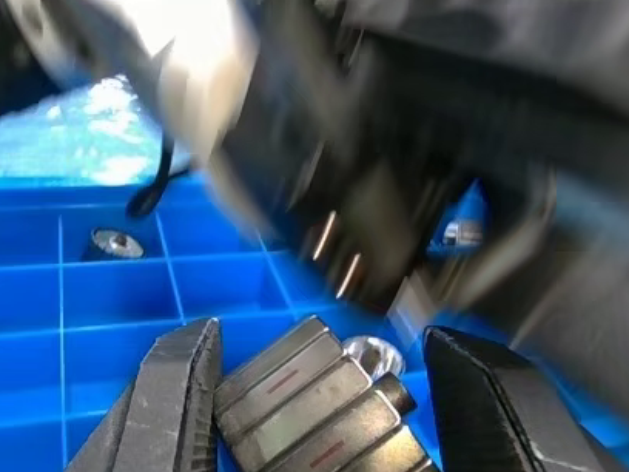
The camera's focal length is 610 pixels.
distance from camera to the point at <446, 421>? Use centimeters. Round it. 9 cm
In the actual world, the point at <446, 421> is how far from the point at <454, 127>? Use centimeters. Round it. 5 cm
Let me know how far beyond the point at <454, 127> the point at <68, 275> sits along the viewing direction. Use centimeters. Round it. 23 cm
